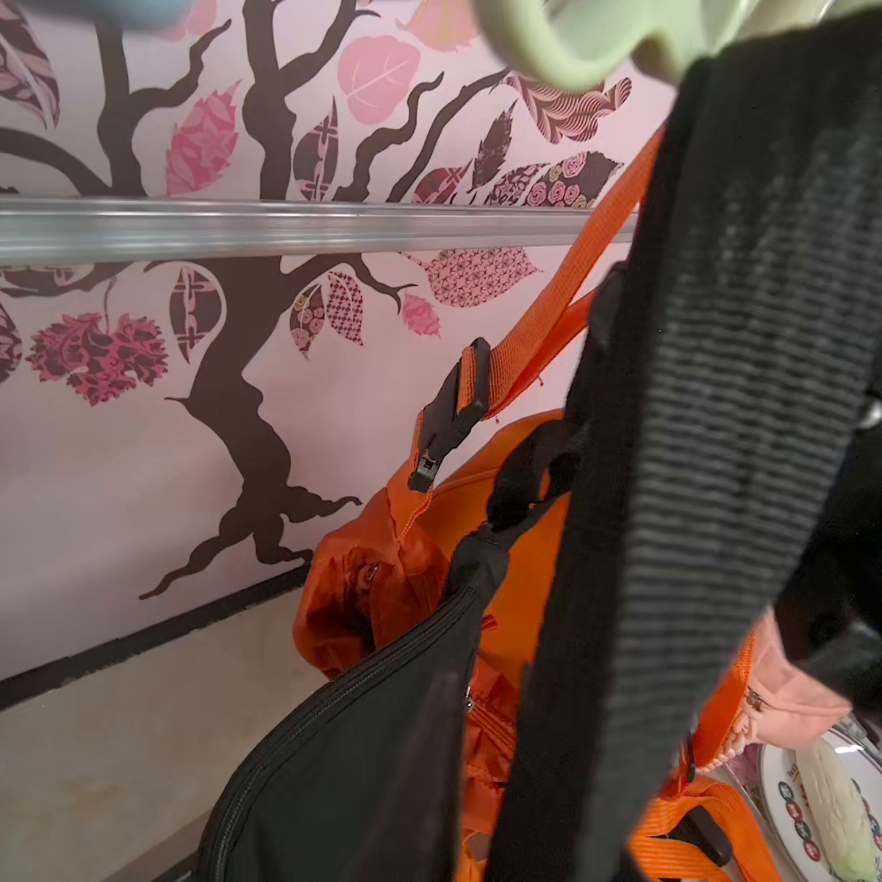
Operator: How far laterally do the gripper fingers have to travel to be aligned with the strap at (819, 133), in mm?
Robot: right: 34
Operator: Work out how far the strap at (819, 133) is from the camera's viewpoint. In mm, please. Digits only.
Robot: 49
